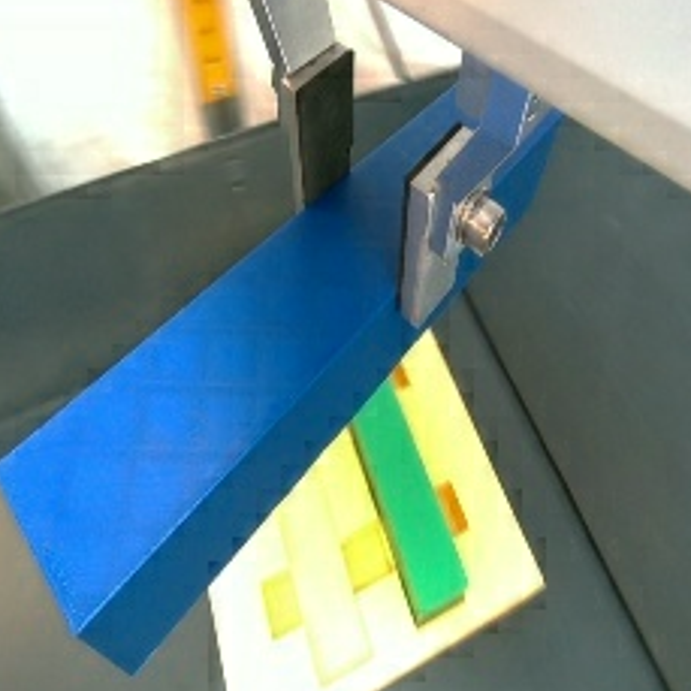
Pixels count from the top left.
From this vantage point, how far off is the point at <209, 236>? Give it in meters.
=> roughly 0.452 meters
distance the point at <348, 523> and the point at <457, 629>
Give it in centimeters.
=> roughly 9.6 centimeters
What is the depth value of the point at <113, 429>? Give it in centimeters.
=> roughly 12.0 centimeters
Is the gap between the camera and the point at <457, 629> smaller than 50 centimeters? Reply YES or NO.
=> YES
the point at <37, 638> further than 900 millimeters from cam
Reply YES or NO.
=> NO
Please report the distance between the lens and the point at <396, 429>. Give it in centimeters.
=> roughly 36.6 centimeters
